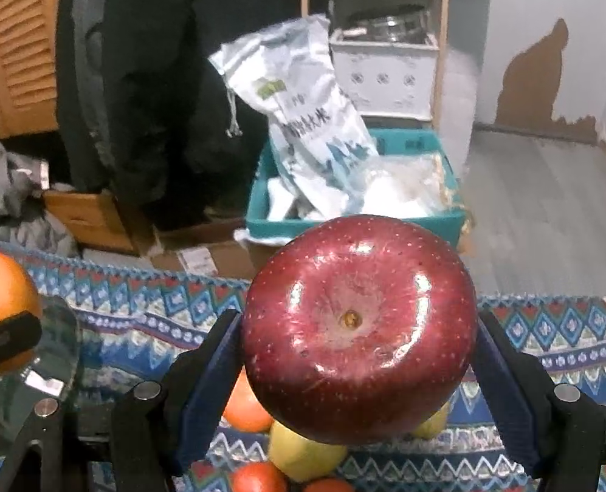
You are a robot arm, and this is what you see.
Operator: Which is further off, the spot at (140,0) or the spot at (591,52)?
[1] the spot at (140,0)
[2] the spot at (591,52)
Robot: [2] the spot at (591,52)
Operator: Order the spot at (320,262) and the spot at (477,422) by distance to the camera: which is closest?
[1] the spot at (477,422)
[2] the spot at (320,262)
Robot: [2] the spot at (320,262)
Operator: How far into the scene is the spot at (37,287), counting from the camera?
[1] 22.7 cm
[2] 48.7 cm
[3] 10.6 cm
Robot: [2] 48.7 cm
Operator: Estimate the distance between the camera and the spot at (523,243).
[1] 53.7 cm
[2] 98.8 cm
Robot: [2] 98.8 cm
